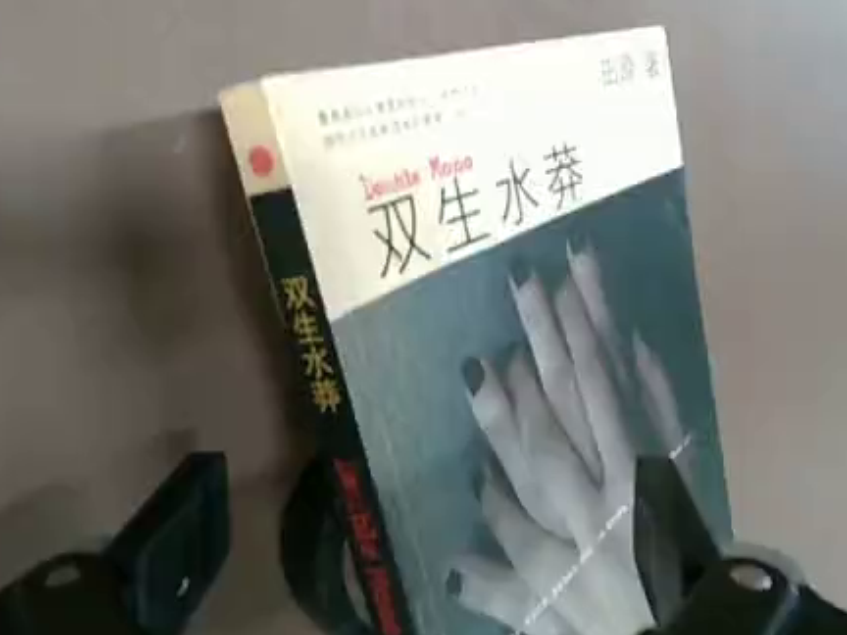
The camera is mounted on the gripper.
the book @ (469, 214) depth (from camera) (mm) = 191
Fingers up or down in cam image for the book @ (469, 214) = up
the book @ (469, 214) left/right from fingers (mm) = right 6
